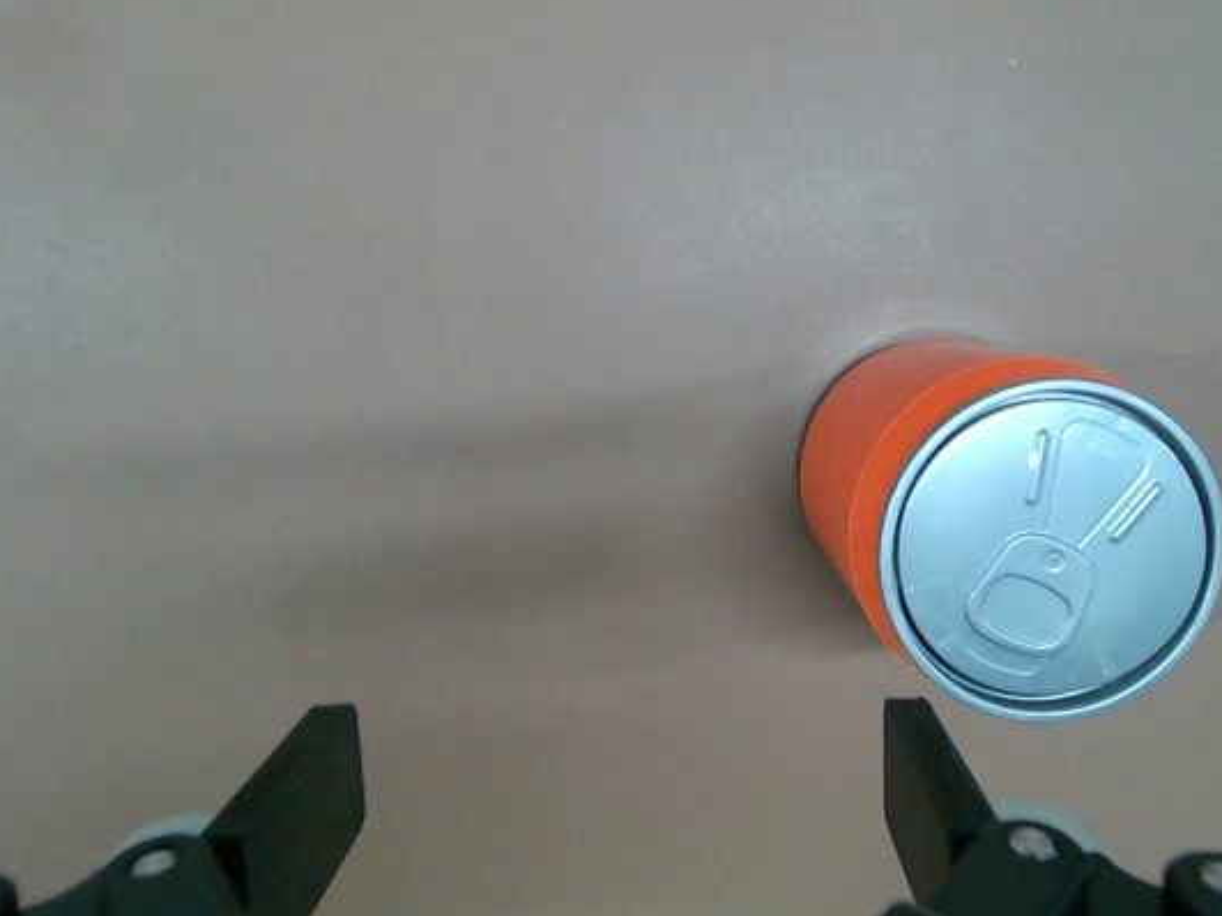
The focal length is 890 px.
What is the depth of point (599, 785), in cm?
64.3
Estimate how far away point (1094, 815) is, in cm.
64.9
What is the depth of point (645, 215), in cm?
59.7
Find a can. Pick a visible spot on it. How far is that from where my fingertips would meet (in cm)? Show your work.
Where the fingertips would meet: pixel (623, 714), depth ≈ 16.4 cm
Can: pixel (1016, 514), depth ≈ 41.6 cm
Ahead = object depth − fingertip depth = 41.6 − 16.4 = 25.2 cm
Right of the fingertips ≈ 16.7 cm
Down from the fingertips ≈ -0.2 cm
Straight-line distance = √(ahead² + right² + down²) = √(25.2² + 16.7² + (-0.2)²) = 30.2 cm
